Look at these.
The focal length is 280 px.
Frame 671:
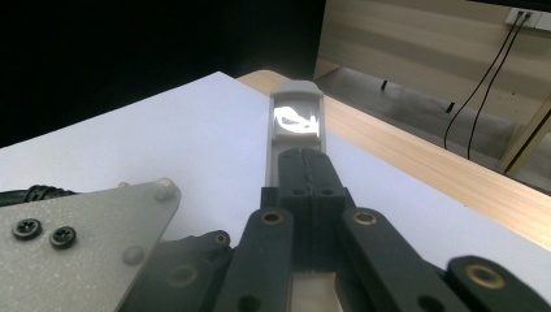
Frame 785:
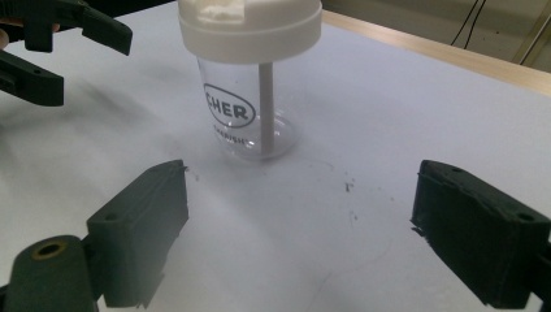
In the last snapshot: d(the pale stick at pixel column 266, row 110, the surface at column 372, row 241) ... 10.3 cm.
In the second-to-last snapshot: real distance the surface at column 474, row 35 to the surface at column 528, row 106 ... 33.5 cm.
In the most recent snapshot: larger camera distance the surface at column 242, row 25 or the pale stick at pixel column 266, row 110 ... The pale stick at pixel column 266, row 110.
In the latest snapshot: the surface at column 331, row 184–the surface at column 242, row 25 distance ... 11.8 cm.
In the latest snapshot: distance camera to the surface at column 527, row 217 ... 6.3 cm.
